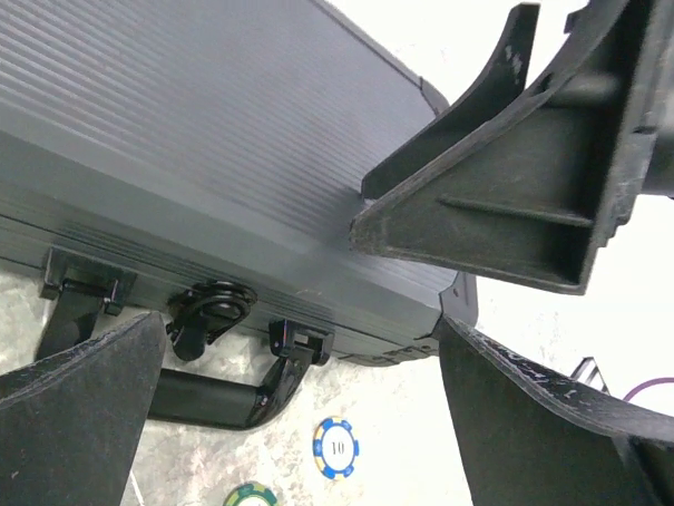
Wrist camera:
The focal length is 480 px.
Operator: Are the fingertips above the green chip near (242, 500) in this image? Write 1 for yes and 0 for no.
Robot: 1
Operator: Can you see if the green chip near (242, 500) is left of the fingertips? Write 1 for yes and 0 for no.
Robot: 1
